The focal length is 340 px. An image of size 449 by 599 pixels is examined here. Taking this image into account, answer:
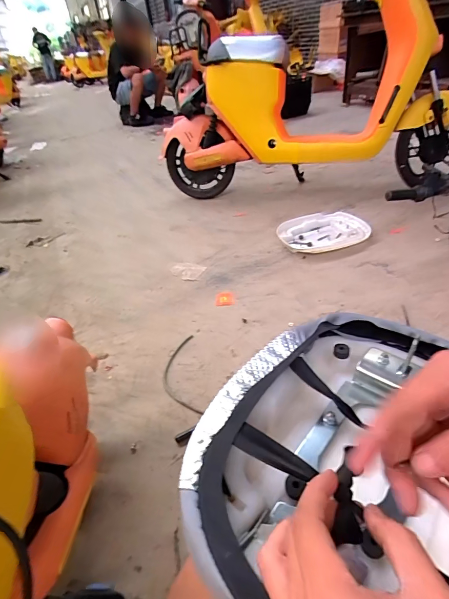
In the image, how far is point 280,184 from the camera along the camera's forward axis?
6.487ft

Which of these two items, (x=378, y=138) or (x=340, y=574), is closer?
(x=340, y=574)

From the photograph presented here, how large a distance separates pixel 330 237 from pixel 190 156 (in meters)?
0.827

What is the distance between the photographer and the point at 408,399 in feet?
0.690

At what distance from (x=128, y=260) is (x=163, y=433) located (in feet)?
2.773

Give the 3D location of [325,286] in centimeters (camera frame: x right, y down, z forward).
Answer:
(34.1, -4.3, 116.2)

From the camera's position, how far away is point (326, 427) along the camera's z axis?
1.171ft

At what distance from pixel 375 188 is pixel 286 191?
474 mm

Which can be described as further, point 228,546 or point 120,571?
point 120,571

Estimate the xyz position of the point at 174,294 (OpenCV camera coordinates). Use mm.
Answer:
(-179, -17, 1225)

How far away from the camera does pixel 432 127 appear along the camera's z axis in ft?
5.223

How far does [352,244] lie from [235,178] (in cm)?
98.2

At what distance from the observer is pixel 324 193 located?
175.0 centimetres

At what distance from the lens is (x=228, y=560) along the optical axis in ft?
0.741

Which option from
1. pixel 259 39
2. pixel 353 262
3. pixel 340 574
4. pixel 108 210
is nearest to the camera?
pixel 340 574

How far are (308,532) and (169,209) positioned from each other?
5.877 ft

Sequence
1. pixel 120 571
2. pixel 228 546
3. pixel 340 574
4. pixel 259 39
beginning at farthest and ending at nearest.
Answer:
pixel 259 39 → pixel 120 571 → pixel 228 546 → pixel 340 574

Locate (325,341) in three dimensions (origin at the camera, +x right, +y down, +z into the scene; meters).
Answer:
(0.135, 0.056, 0.459)

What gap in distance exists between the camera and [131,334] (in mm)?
1089

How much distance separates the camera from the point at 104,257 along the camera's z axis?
4.925ft

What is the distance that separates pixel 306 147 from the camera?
161.3cm

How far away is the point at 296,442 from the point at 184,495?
5.28 inches
